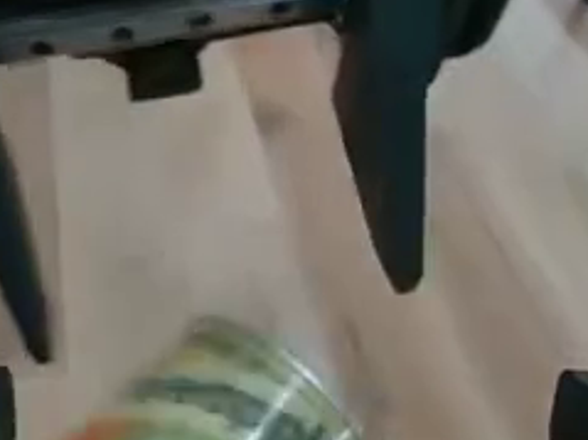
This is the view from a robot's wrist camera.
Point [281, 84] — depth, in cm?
Around 38.0 cm
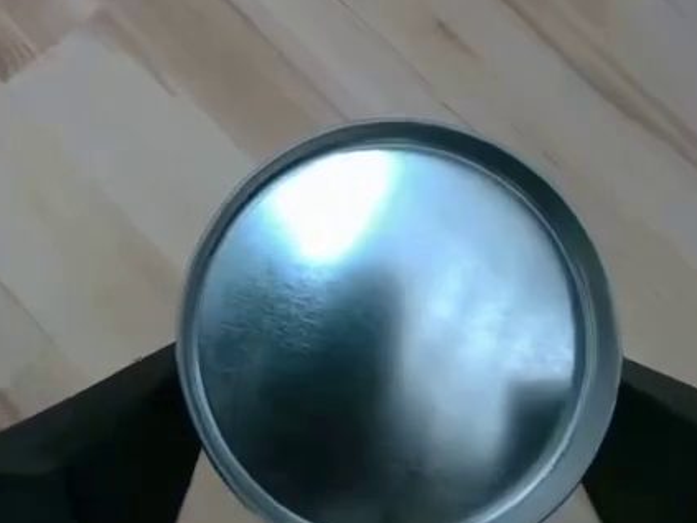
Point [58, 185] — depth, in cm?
Around 17.7 cm
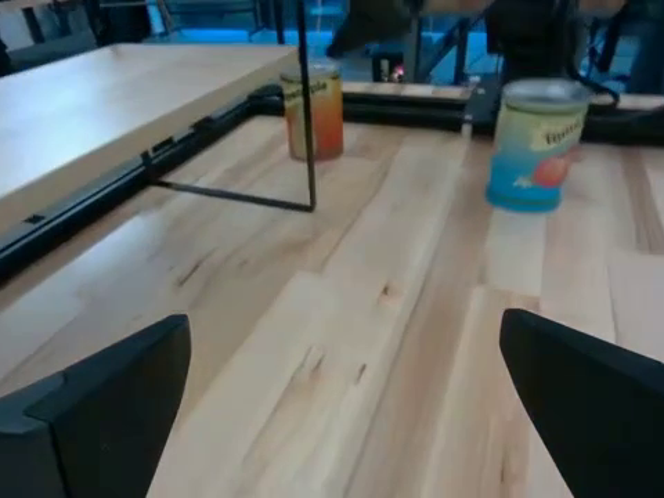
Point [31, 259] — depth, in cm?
Around 38.3 cm
